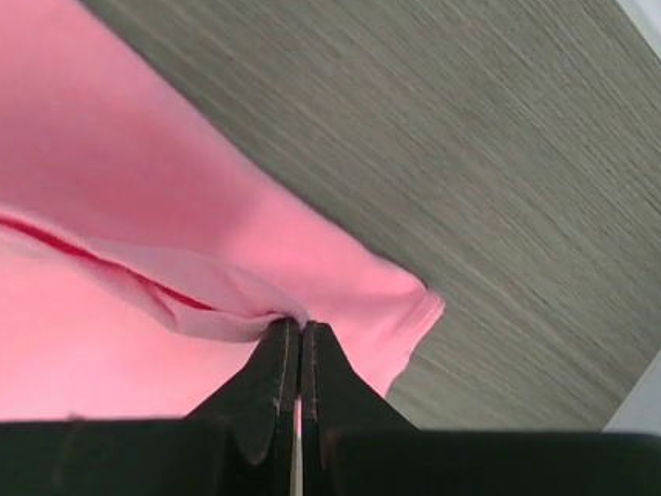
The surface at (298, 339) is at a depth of 13 cm.
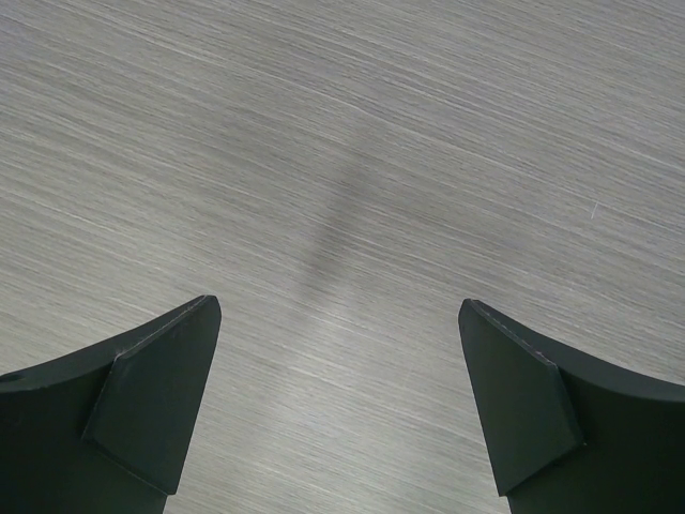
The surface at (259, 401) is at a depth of 34 cm.
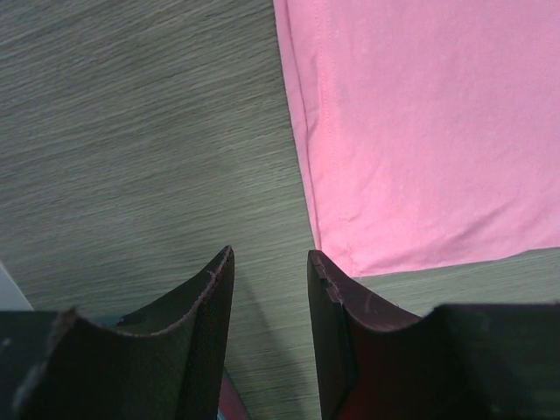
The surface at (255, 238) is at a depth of 26 cm.
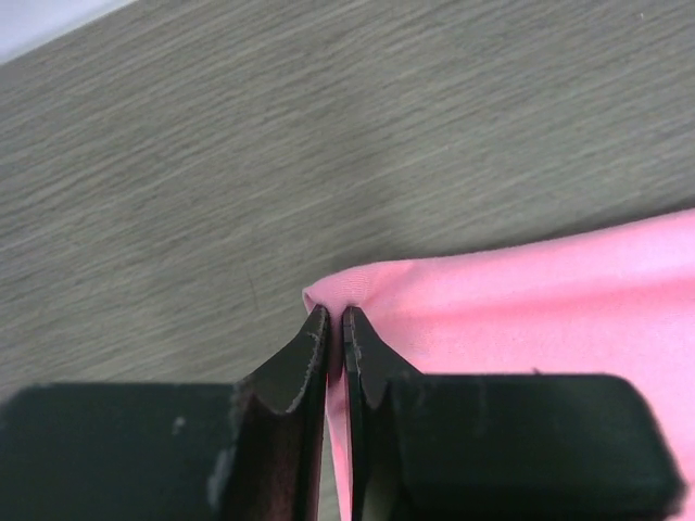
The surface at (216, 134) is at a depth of 18 cm.
